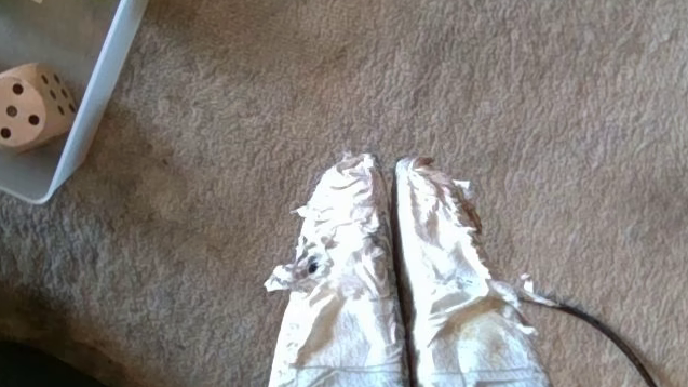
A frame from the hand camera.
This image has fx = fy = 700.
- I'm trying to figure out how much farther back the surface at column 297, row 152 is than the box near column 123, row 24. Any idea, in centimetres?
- 7.2 cm.
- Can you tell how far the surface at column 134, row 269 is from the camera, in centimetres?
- 54.1 cm.
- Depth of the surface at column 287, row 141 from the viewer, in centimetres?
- 52.2 cm.
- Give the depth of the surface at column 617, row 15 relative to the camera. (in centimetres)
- 50.4 cm.
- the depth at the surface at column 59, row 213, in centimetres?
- 53.3 cm.
